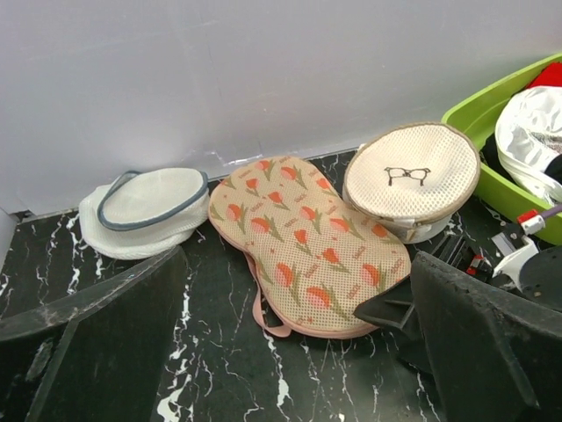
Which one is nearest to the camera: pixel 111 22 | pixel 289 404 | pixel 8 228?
pixel 289 404

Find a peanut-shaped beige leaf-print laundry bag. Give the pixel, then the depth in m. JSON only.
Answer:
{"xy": [305, 247], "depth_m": 0.461}

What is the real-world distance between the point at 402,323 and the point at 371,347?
0.136m

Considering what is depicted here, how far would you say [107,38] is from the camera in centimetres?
49.2

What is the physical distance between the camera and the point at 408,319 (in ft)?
0.998

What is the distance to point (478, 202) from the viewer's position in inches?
21.06

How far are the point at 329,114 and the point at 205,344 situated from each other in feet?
1.313

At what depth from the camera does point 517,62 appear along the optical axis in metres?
0.614

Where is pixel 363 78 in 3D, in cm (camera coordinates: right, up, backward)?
(13.1, 20.8, -59.1)

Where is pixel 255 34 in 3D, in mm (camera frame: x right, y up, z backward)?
(-33, 239, -519)

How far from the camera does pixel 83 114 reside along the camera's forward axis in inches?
22.06

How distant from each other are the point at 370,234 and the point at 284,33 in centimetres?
29.7

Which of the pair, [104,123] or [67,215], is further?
[67,215]

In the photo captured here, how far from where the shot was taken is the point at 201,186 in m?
0.561

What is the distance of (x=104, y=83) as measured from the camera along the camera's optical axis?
0.533 metres

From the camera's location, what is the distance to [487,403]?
8.4cm

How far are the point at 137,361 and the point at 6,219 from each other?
0.689 metres

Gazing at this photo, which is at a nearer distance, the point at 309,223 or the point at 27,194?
the point at 309,223
